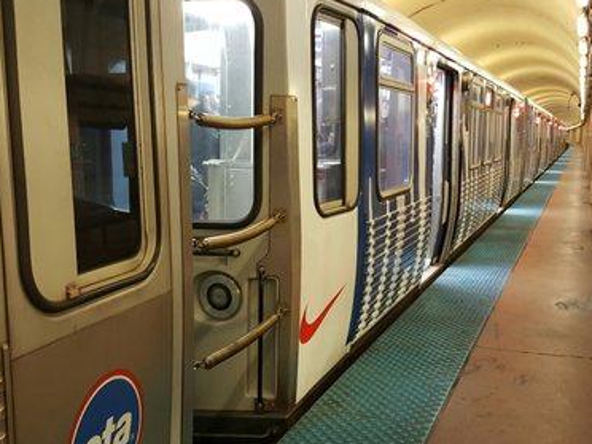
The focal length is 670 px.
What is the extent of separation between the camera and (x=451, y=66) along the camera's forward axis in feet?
20.9

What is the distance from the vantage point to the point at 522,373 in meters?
4.13

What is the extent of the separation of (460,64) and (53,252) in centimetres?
591

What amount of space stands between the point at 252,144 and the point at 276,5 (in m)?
0.60

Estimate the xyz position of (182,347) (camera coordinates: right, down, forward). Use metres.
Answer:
(-0.36, 0.40, 2.12)

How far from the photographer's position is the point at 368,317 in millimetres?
4338

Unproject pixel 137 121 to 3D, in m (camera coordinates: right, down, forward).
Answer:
(-0.45, -0.28, 1.89)

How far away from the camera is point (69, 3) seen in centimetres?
164

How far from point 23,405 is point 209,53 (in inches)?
77.0

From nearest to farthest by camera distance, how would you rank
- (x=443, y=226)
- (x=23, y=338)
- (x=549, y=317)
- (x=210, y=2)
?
(x=23, y=338) < (x=210, y=2) < (x=549, y=317) < (x=443, y=226)

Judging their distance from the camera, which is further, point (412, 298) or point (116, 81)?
point (412, 298)

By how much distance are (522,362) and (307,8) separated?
2.67 metres

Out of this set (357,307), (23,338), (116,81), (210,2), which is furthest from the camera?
(357,307)

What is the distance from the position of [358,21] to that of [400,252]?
1757 mm

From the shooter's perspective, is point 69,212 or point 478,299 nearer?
point 69,212

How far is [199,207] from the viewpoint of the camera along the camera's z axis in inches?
122

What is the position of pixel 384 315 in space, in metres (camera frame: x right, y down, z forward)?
(0.65, 0.69, 4.91)

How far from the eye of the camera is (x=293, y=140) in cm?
291

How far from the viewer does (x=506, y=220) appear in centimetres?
1153

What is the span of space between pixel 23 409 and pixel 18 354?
0.43 ft

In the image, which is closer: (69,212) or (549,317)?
(69,212)

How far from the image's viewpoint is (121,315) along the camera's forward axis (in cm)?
180

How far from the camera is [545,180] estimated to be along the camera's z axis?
22.3m
